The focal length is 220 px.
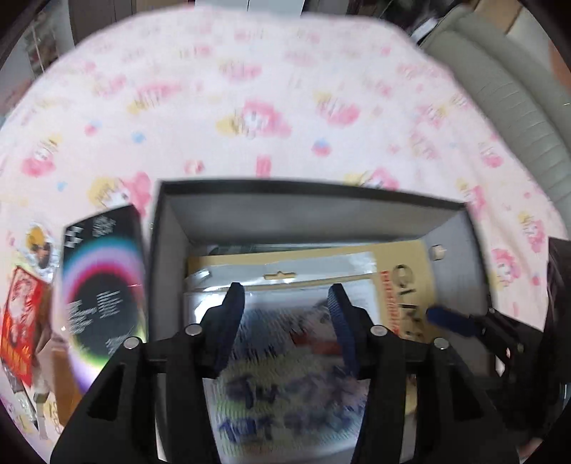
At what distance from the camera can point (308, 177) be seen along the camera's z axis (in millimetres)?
252

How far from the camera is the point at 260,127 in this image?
26.6cm

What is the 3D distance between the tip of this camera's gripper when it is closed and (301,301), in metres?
0.048

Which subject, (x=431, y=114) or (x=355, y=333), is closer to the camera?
(x=355, y=333)

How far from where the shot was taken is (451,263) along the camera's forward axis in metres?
0.204

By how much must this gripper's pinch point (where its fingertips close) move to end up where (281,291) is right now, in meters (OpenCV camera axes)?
(-0.003, 0.012, 0.042)

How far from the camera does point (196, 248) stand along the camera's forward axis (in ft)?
0.579

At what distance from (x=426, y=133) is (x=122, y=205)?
52.9cm

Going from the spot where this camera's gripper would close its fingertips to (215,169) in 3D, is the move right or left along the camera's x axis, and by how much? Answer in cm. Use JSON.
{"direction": "left", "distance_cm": 7.6}

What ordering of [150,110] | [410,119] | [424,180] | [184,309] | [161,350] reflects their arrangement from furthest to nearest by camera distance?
[410,119] → [424,180] → [150,110] → [184,309] → [161,350]

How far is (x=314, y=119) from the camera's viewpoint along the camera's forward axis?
0.298 meters

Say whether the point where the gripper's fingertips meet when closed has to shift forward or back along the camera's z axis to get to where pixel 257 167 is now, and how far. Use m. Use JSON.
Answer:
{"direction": "forward", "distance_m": 0.111}

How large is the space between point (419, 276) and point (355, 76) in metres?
0.451

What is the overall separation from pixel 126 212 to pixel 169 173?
6.8 centimetres

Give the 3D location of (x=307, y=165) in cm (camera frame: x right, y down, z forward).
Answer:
(2.8, -8.3, 25.9)

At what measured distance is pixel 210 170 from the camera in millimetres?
228

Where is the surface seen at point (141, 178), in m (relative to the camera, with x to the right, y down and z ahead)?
(-0.163, -0.063, 0.207)

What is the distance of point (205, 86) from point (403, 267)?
384 mm

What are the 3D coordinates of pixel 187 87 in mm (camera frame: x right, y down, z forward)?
(-157, -237, 274)

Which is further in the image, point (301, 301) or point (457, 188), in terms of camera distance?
point (457, 188)

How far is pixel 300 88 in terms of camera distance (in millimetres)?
325

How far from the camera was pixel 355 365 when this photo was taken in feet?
0.221

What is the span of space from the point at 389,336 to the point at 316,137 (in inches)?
10.70

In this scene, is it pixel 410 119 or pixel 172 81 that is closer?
pixel 172 81

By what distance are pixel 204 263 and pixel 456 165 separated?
19.10 inches

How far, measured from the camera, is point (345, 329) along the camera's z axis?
8.4cm

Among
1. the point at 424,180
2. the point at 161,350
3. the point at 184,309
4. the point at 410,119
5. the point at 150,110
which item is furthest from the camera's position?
the point at 410,119
